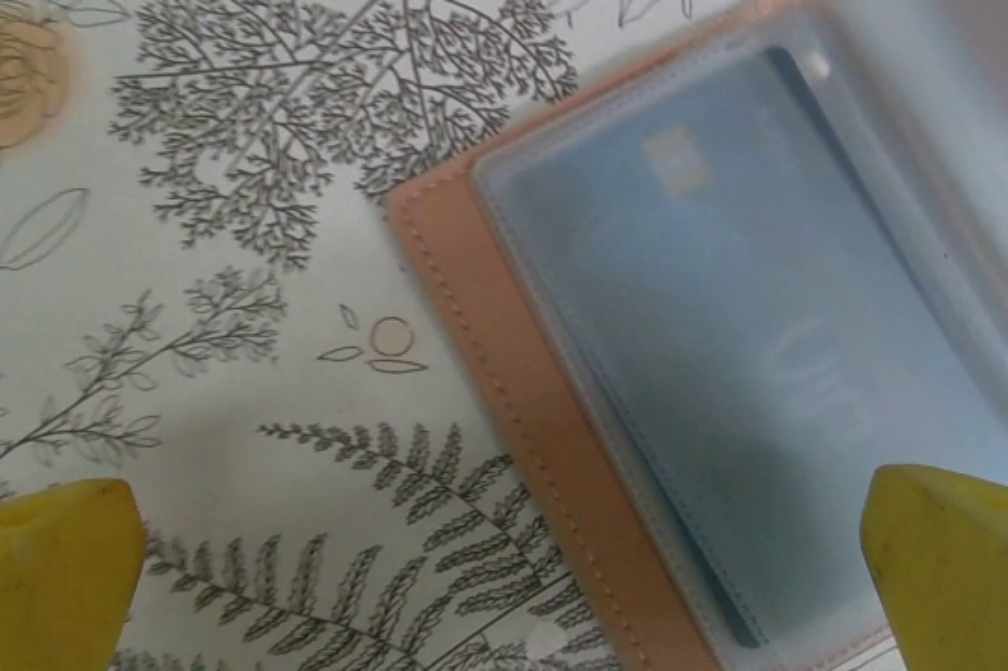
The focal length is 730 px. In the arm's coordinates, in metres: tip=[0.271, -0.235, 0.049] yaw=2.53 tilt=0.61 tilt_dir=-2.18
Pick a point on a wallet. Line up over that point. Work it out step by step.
Wallet: pixel (764, 271)
Spot straight below the gripper: (500, 470)
Error right in the image ≈ 0.044 m
Error up in the image ≈ 0.032 m
Image right, in the arm's axes = (cos(yaw), sin(yaw)) = (cos(2.53), sin(2.53)) = (-0.819, 0.574)
Image up, in the arm's axes = (-sin(yaw), cos(yaw)) = (-0.574, -0.819)
Move = error right × image right + error up × image up = 0.044 × (-0.819, 0.574) + 0.032 × (-0.574, -0.819) = (-0.054, -0.001) m
New position = tip + move = (0.271, -0.235) + (-0.054, -0.001) = (0.217, -0.236) m
Distance to move = √((-0.054)² + (-0.001)²) = 0.054 m
Lined up before the move (within 0.02 m)? 0.054 ≥ 0.02, so no
